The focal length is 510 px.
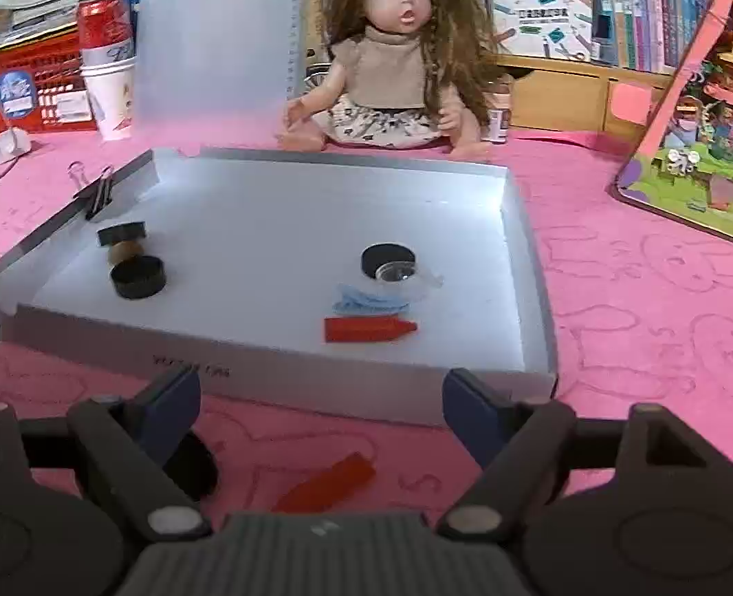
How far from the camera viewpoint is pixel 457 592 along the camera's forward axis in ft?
0.156

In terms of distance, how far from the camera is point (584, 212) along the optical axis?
1.282 feet

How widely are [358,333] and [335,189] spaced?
17.3 cm

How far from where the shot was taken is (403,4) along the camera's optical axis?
426 mm

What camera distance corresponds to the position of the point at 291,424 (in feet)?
0.703

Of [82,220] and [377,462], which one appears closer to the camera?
[377,462]

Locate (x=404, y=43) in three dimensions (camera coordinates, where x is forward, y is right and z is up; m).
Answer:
(0.463, 0.041, 0.250)

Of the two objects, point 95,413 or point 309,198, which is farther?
point 309,198

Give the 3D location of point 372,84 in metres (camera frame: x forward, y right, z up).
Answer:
(0.494, 0.008, 0.217)

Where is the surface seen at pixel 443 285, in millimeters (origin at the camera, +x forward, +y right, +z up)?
(299, 45, 7)

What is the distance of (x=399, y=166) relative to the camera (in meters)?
0.384

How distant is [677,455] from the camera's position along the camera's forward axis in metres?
0.075

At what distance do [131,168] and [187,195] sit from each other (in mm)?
53

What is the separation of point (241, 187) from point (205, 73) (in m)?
0.222

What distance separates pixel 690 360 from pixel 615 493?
0.764 feet

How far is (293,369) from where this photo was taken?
0.674 ft

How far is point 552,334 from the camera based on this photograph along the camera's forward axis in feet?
0.692

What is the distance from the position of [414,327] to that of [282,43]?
0.390m

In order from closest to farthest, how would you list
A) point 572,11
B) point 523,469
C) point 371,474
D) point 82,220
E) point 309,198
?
point 523,469, point 371,474, point 82,220, point 309,198, point 572,11

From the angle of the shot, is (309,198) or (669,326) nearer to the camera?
(669,326)

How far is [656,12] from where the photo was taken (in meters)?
0.469

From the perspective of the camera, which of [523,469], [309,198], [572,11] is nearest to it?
[523,469]

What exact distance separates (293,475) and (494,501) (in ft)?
0.469
